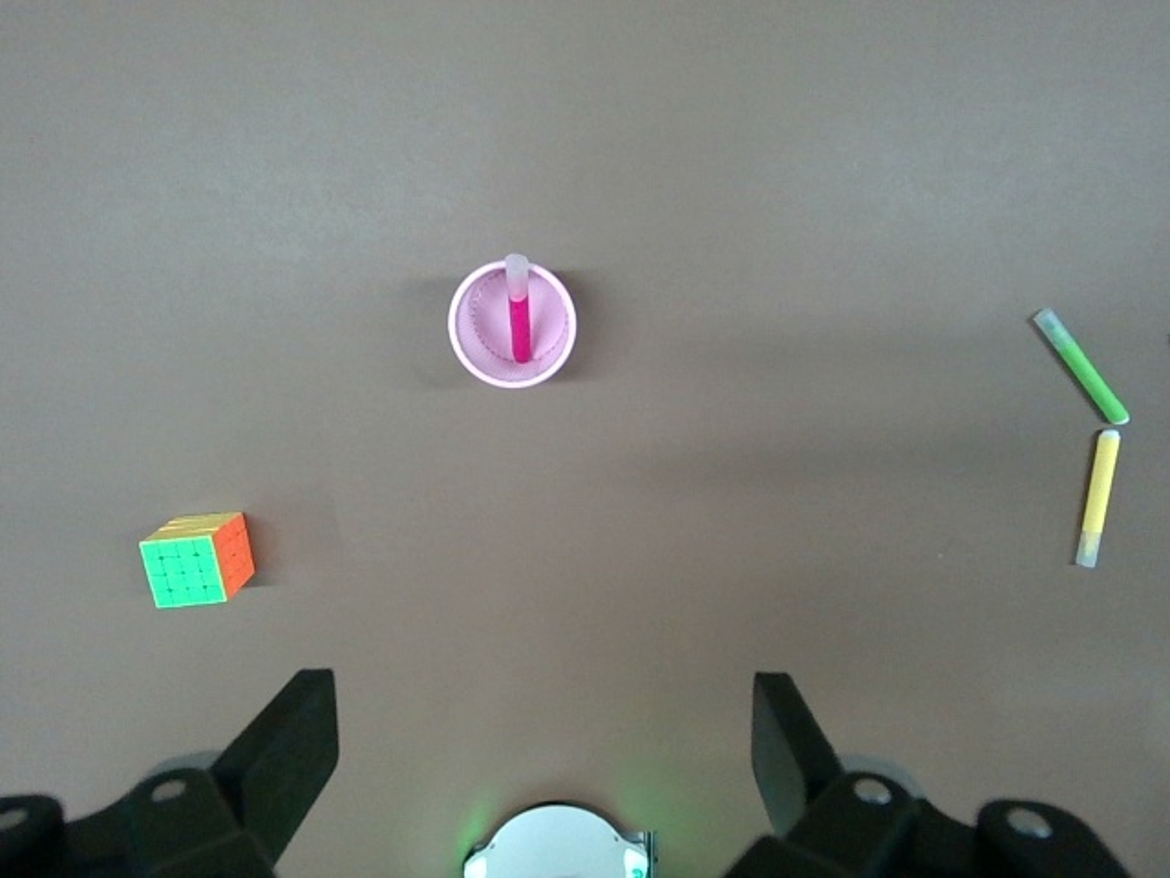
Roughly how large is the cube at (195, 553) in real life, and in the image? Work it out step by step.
True size ~ 7.7 cm
Edges: (189, 517), (205, 603)
Size in pixels = sqrt((205 - 189)**2 + (603 - 517)**2) = 87 px
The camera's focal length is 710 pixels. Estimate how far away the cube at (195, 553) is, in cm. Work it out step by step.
Depth = focal length * true size / size in pixels = 710 * 7.7 / 87 = 62.8 cm
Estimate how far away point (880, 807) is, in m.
0.101
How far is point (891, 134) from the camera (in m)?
0.567
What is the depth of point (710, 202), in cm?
57.6
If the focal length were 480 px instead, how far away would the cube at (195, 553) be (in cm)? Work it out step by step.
Depth = focal length * true size / size in pixels = 480 * 7.7 / 87 = 42.5 cm
